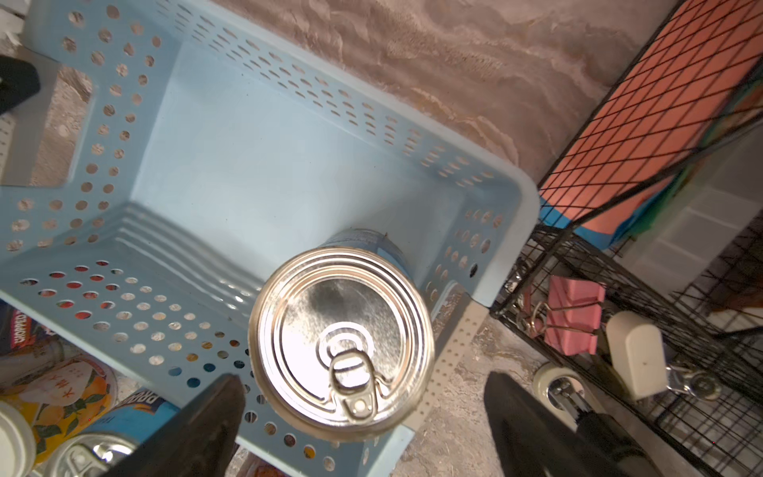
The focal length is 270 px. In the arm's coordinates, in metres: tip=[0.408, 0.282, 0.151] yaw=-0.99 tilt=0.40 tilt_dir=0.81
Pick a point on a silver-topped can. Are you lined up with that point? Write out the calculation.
Silver-topped can: at (343, 343)
Spot straight below the gripper: (375, 348)
Offset right in the image ≈ -0.016 m
Offset up in the image ≈ 0.001 m
Image right, in the arm's axes = (cos(yaw), sin(yaw)) = (cos(-0.99), sin(-0.99)) = (0.549, -0.836)
Image up, in the arm's axes = (-sin(yaw), cos(yaw)) = (0.836, 0.549)
Move = offset right × image right + offset up × image up = -0.016 × (0.549, -0.836) + 0.001 × (0.836, 0.549) = (-0.008, 0.014) m
Goal = tip + move = (0.408, 0.282) + (-0.008, 0.014) = (0.400, 0.296) m
Length of the move = √((-0.008)² + 0.014²) = 0.016 m
Lined up (within 0.02 m)? 0.016 < 0.02, so yes
